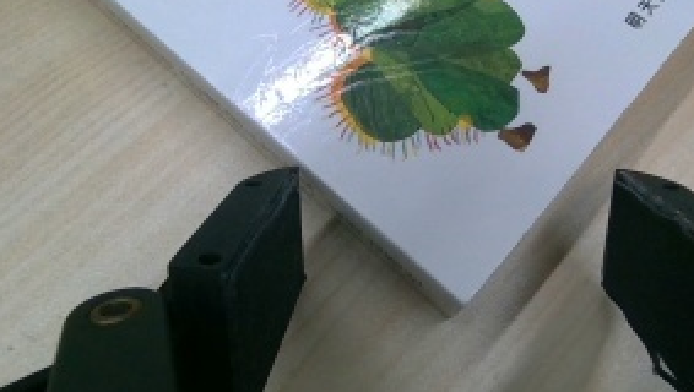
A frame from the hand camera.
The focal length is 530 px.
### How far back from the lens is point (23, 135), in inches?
I'd estimate 4.9 in.

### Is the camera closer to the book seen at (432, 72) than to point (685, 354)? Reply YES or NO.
NO

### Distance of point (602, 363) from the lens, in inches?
Roughly 3.9 in.

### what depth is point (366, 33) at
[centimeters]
The depth is 10.9 cm.

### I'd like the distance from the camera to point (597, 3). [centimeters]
Estimated at 10.9 cm.

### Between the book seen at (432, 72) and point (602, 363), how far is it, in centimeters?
The distance is about 6.7 cm.

